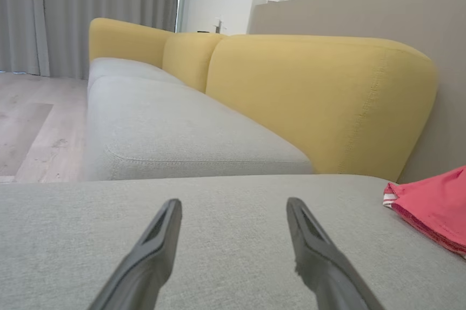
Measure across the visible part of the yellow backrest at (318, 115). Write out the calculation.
Actual size ≈ 40.5 cm
Opposite edges: (313, 166), (326, 37)
Apparent size = √((326 - 313)² + (166 - 37)²) = 130 px
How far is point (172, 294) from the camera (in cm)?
18.3
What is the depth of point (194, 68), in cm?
168.1
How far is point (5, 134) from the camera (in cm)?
128.3
